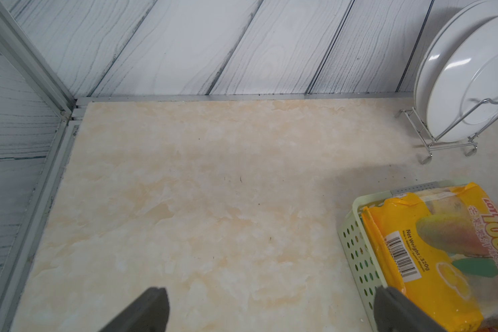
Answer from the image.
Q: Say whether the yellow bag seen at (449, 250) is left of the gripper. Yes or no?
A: no
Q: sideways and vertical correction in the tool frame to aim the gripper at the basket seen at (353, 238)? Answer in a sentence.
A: The in-plane displacement from the gripper axis to the basket seen at (353, 238) amounts to 12.3 centimeters right and 13.5 centimeters down.
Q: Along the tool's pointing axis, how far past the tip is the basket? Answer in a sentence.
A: Measured along the approach axis, the fingertips are short of the basket by 17.2 centimeters.
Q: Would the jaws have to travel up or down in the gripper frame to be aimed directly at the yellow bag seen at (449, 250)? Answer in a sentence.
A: For pointing at the yellow bag seen at (449, 250), the required vertical shift in the tool frame is down.
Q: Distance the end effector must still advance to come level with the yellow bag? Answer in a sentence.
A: Along the tool axis, the yellow bag sits beyond the tool tip by 11.8 centimeters.
